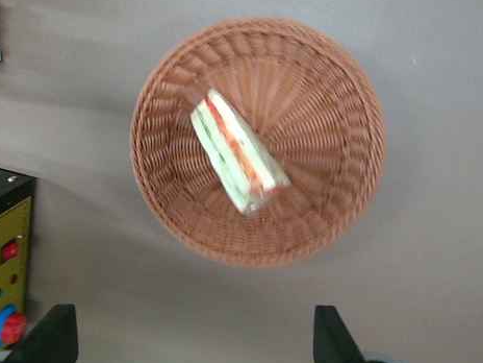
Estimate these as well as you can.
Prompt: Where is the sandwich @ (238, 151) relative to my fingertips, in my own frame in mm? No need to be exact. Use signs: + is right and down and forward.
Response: 24, -39, 272

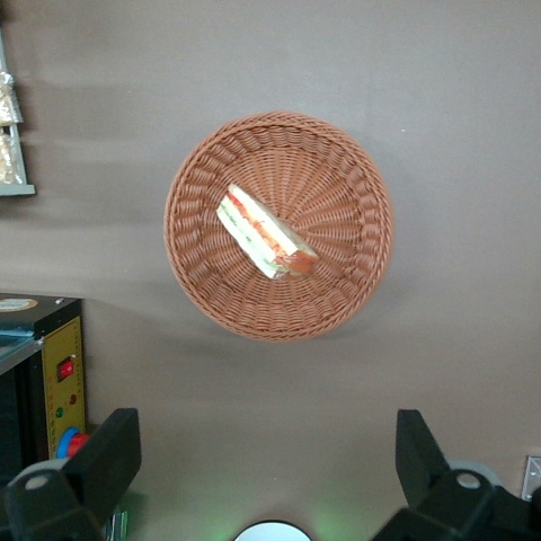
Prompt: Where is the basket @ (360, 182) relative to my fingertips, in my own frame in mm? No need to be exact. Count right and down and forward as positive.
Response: 87, -105, 423

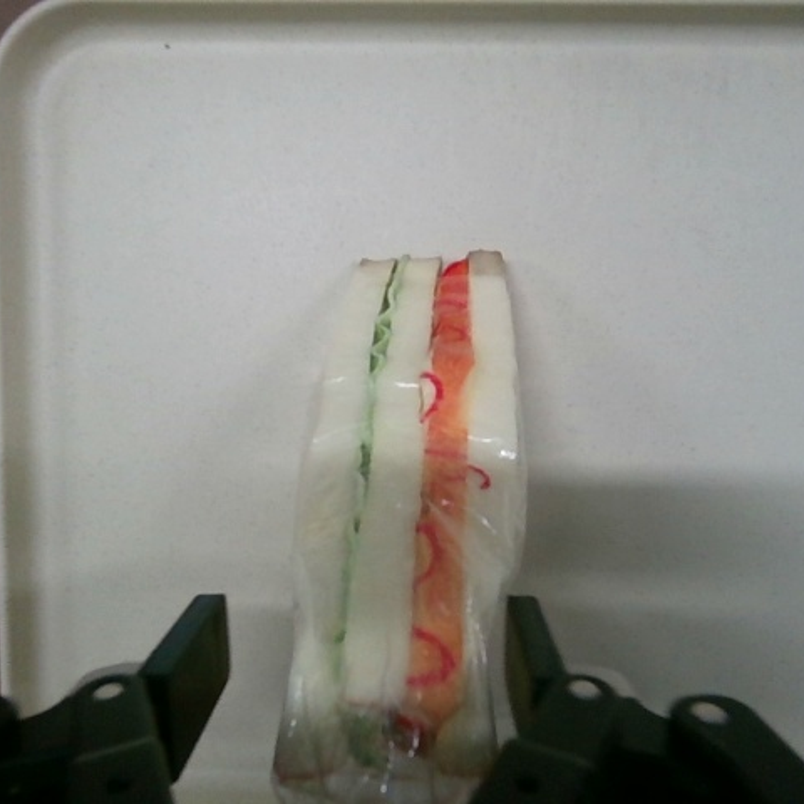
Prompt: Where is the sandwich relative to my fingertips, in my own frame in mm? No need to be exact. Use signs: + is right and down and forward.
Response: 11, -32, -19

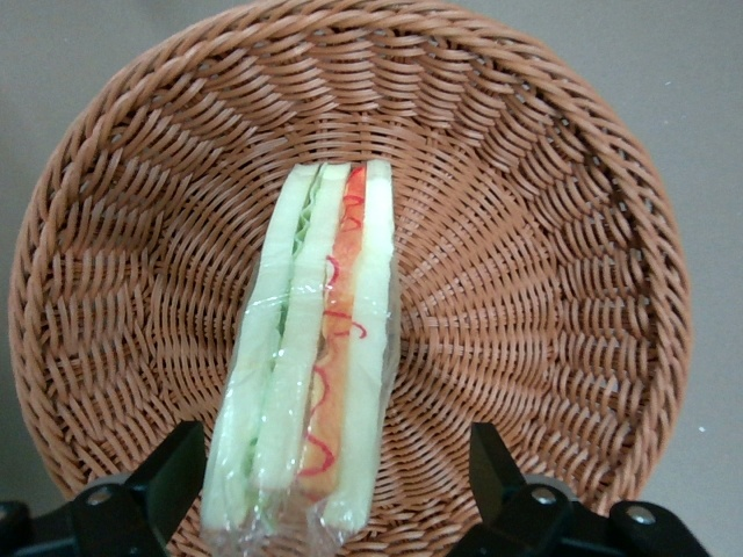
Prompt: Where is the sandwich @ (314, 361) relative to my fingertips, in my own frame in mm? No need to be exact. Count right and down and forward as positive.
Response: -7, -30, -13

